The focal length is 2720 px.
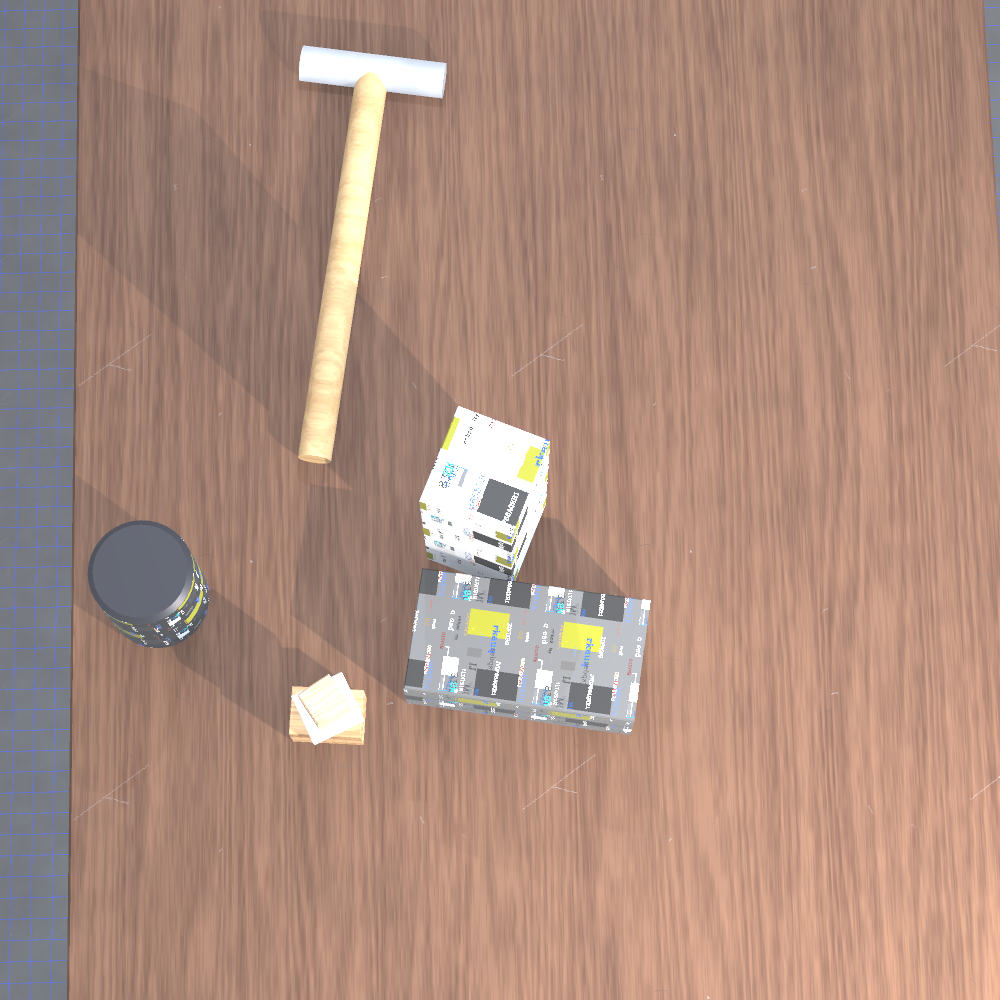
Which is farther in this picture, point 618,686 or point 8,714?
point 8,714

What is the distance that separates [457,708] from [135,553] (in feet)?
0.860

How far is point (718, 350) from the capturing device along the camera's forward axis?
2.044m

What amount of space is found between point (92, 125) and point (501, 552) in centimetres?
49.4

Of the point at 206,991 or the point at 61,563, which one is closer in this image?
the point at 206,991

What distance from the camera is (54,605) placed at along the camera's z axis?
2871 millimetres

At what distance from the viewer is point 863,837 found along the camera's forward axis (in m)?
1.965

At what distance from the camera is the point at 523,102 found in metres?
2.087

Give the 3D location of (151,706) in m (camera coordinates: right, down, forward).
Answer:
(-0.254, 0.151, 1.987)

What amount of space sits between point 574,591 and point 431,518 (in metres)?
0.135

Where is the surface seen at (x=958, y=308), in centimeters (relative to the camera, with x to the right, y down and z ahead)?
(34.5, -14.4, 205.1)

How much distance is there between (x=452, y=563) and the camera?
199.0cm

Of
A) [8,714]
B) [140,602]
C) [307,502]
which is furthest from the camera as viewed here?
[8,714]

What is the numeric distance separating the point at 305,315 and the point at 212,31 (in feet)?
0.787

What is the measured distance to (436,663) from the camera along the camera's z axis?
6.304 feet

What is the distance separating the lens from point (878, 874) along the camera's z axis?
1960 millimetres

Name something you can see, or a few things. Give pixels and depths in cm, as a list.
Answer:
- block (324,702): 188.4 cm

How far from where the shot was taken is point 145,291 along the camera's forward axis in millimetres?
2055
